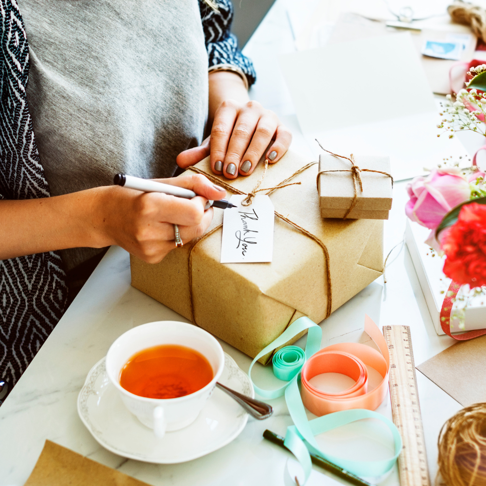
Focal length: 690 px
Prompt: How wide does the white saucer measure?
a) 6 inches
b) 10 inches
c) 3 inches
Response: a)

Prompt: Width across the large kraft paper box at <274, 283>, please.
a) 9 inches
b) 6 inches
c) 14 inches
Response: a)

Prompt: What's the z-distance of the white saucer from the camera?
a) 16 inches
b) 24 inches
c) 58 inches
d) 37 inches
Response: b)

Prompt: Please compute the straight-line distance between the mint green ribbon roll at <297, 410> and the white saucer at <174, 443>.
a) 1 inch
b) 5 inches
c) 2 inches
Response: b)

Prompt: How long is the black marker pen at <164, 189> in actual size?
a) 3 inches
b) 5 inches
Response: b)

